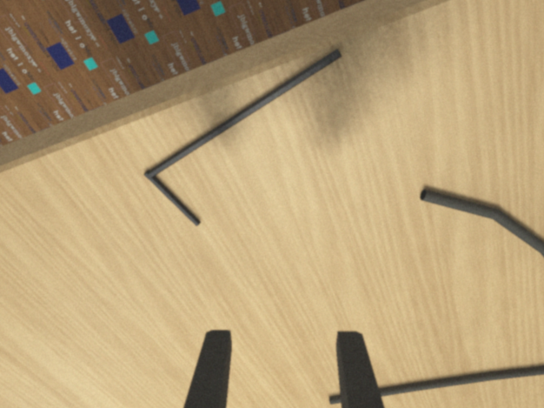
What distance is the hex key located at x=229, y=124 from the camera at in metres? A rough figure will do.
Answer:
Roughly 0.15 m.
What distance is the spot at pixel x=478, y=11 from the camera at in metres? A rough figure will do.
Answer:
Roughly 0.13 m.
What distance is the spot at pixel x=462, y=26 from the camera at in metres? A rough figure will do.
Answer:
Roughly 0.13 m.
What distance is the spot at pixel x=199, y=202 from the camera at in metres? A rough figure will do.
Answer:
Roughly 0.18 m.
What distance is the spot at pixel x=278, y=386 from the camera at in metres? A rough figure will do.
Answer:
Roughly 0.26 m.
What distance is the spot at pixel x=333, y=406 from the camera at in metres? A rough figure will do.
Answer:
Roughly 0.27 m.
